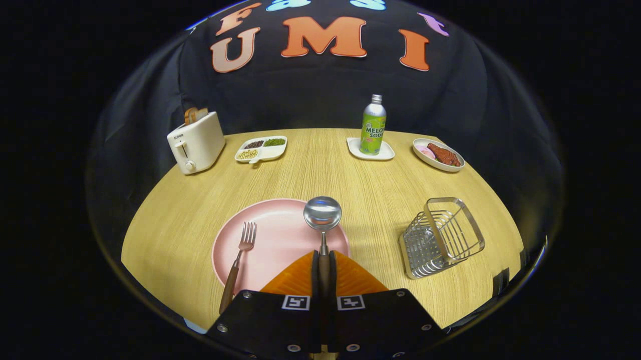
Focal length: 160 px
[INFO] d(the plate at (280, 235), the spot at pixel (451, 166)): 0.464 metres
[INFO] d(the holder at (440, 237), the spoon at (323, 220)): 0.126 metres
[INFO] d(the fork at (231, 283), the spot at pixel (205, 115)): 0.539 metres
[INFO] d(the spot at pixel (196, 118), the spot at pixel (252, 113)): 0.375 metres
